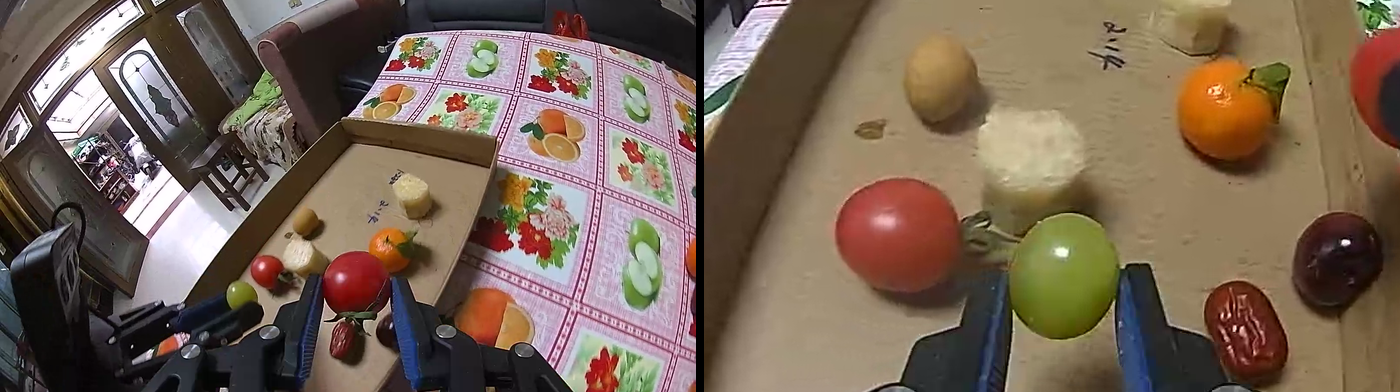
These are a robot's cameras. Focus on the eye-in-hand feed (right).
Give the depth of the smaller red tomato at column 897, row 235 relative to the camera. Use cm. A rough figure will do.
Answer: It's about 16 cm away.
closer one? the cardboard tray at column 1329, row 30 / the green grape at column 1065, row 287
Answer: The green grape is closer to the camera.
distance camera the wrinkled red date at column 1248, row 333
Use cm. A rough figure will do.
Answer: It's roughly 16 cm from the lens.
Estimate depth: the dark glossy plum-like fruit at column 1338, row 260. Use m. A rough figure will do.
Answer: Somewhere near 0.17 m.
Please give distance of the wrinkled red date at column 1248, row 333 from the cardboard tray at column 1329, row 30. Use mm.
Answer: Roughly 146 mm.
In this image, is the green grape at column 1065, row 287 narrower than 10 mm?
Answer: No
